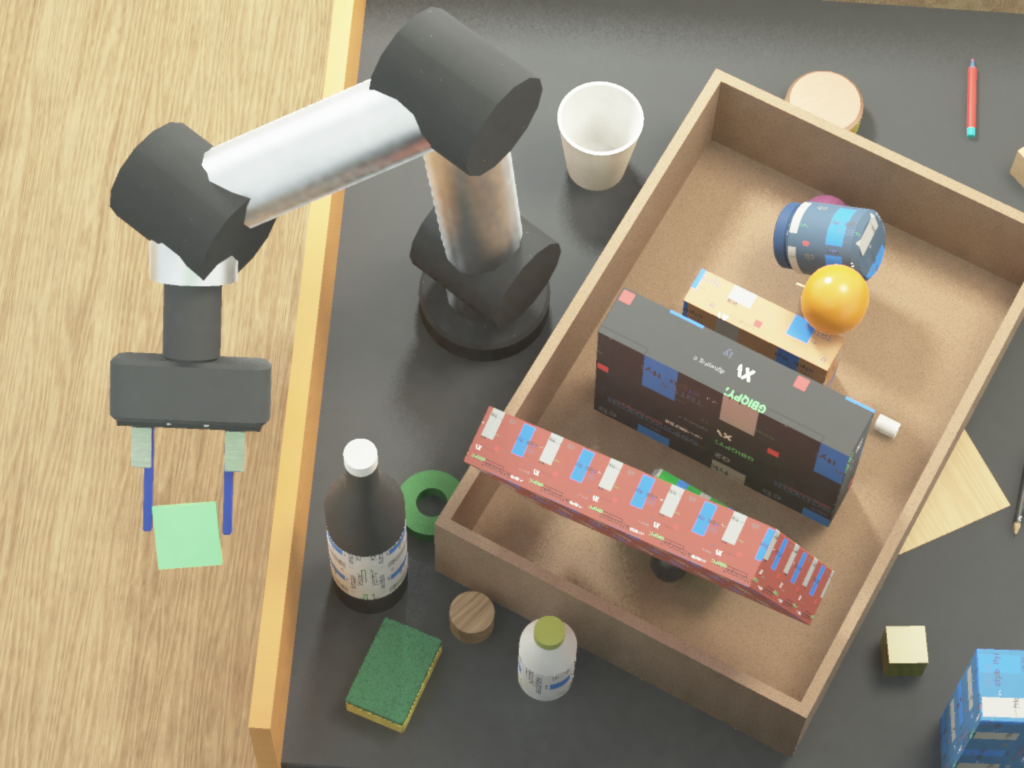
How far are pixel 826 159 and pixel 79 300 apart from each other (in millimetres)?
1359

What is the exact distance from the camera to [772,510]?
8.510 feet

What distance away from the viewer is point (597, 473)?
7.528 feet

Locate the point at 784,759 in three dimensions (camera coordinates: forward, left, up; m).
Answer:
(2.481, -0.266, -0.366)

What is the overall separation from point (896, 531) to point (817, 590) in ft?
0.43

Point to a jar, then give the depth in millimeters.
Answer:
[828,238], 2602 millimeters

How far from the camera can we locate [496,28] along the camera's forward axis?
285.0cm

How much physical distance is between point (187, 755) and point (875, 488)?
3.834 ft

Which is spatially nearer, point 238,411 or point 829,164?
point 238,411

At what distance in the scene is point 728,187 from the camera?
2762 millimetres

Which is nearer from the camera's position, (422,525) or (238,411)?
(238,411)

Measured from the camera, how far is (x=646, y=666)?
2478 millimetres

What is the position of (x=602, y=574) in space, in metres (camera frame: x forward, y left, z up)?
(2.559, -0.091, -0.192)

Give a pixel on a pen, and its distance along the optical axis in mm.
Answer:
(971, 100), 2810 mm

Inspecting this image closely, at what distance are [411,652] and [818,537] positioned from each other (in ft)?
1.42

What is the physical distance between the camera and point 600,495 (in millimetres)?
2288

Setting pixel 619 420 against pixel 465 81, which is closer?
pixel 465 81

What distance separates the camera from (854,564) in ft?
8.43

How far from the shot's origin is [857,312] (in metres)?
2.55
